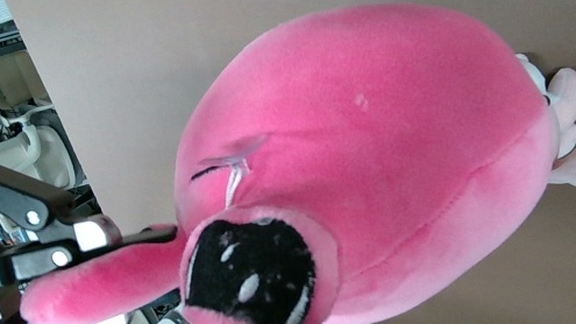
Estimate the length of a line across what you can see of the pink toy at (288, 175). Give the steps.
Actual span ≈ 12.0 cm
Edges: (222, 72), (382, 320)
Span in pixels = sqrt((382 - 222)^2 + (320 - 72)^2) = 295 px
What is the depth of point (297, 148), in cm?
16.0
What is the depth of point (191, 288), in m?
0.13
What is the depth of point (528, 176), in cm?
17.0
